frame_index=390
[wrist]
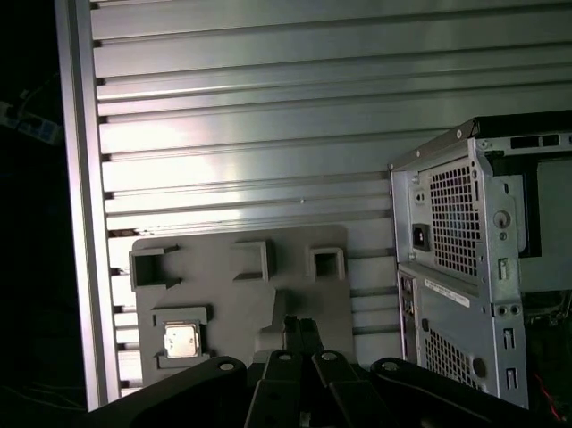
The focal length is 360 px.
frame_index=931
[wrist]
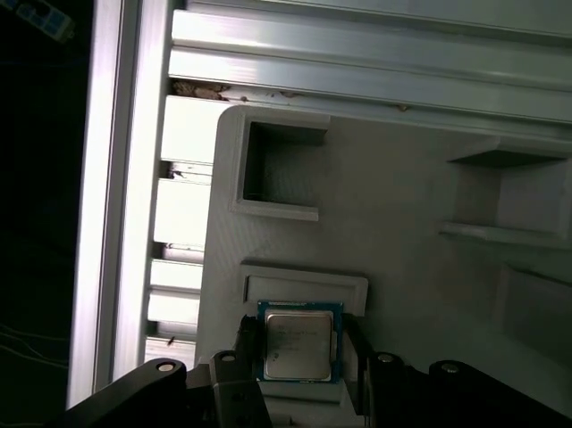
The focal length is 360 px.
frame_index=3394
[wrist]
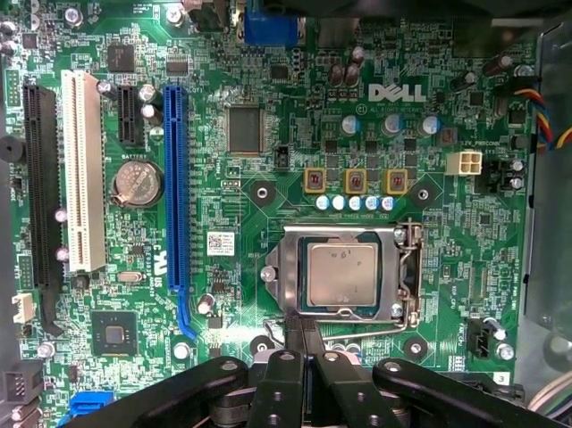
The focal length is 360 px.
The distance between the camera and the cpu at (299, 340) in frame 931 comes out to 15.5 centimeters.
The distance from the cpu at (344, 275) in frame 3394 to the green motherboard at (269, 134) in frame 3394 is 7.4 centimeters.
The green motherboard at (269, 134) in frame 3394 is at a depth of 16.4 centimeters.
